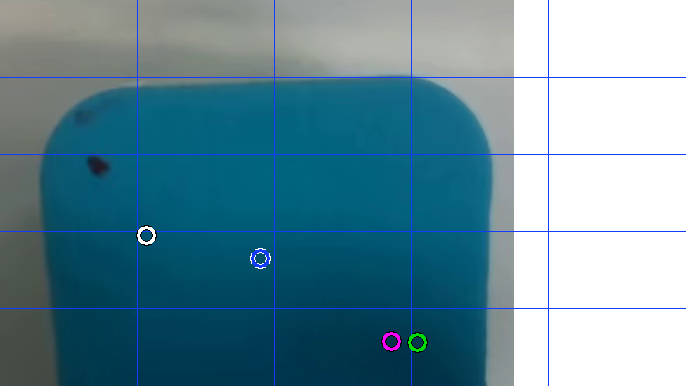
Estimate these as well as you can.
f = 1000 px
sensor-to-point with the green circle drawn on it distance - 12 centimeters
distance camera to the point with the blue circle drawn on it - 12 centimeters
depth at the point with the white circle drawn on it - 12 centimeters
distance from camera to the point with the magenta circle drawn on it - 12 centimeters
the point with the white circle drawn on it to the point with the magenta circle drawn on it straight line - 3 centimeters
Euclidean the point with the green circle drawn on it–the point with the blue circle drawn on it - 2 centimeters
